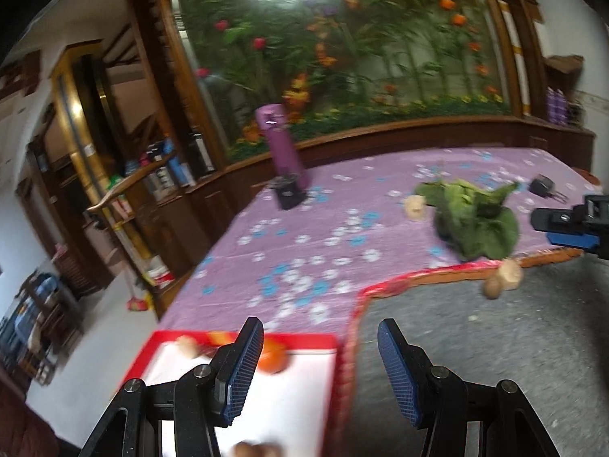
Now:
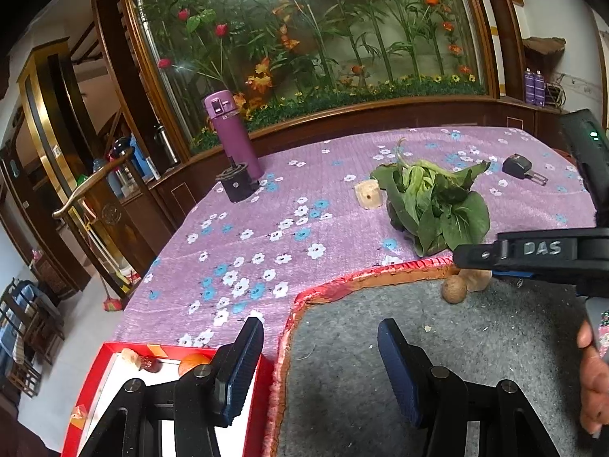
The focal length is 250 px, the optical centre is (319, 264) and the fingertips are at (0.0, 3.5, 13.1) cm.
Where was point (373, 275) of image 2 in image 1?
[426, 275]
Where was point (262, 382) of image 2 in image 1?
[333, 364]
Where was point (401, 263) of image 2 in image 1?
[448, 266]
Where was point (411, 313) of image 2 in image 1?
[458, 305]
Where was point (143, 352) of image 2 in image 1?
[204, 340]
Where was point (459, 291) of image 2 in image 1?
[496, 289]
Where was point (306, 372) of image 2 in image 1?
[374, 353]
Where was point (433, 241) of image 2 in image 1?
[473, 249]
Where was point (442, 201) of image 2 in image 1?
[480, 216]
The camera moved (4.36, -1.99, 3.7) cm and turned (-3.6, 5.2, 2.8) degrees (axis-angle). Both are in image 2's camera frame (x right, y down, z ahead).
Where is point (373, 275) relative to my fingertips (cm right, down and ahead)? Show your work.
In image 1: (426, 275)
Lens distortion: too large to triangulate
Estimated depth ≈ 22.7 cm
Right of the camera = (x − centre x) × depth / focal length = (373 − 319) × 22.7 / 250 = 4.9 cm
Down from the camera = (y − centre y) × depth / focal length = (275 − 264) × 22.7 / 250 = 1.0 cm
Offset = (right, down, depth) − fingertips = (4.9, 1.0, 22.7) − (0.0, 3.5, 13.1) = (4.9, -2.5, 9.6) cm
Would closing now pinch that exact spot? no
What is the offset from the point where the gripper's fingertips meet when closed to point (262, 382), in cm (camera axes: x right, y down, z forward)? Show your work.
In image 1: (333, 364)
Lens distortion: too large to triangulate
Estimated depth ≈ 17.2 cm
Right of the camera ≈ -4.4 cm
Down from the camera ≈ 9.0 cm
Offset = (right, down, depth) − fingertips = (-4.4, 9.0, 17.2) − (0.0, 3.5, 13.1) = (-4.4, 5.5, 4.1) cm
Would closing now pinch that exact spot? no
